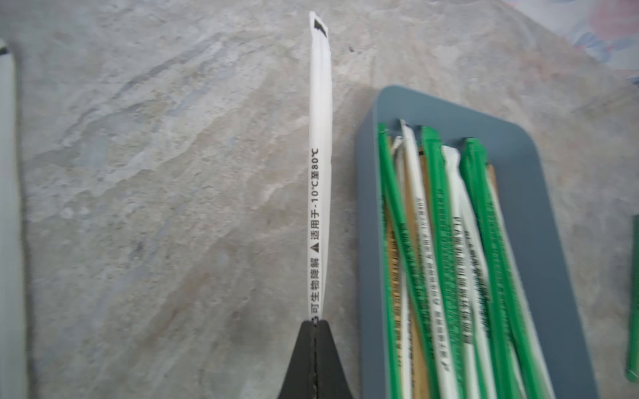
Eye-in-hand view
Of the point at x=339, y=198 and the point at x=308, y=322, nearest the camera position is the point at x=308, y=322.
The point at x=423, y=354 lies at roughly 16.0 centimeters from the camera.
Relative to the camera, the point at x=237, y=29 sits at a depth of 19.2 centimeters.
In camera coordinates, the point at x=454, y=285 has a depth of 17.8 centimeters.
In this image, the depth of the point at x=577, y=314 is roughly 17.9 centimeters.
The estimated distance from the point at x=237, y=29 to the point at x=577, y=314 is 35.5 centimeters.
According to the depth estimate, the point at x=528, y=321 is 18.5 centimeters from the camera.
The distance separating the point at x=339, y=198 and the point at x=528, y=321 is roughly 18.3 centimeters.
